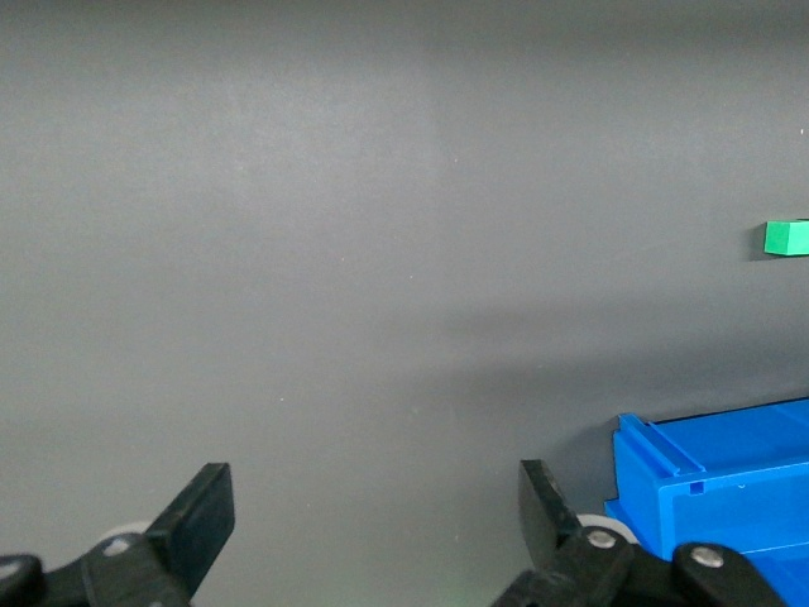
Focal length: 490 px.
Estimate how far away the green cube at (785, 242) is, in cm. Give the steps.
True size ≈ 3.9 cm
Edges: (785, 221), (785, 257)
Size in the image = 257 - 221 = 36 px
Distance from the camera = focal length × true size / size in the image = 490 × 3.9 / 36 = 53.1 cm
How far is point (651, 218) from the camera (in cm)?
54.4
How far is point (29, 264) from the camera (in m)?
0.546
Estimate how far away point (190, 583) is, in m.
0.124
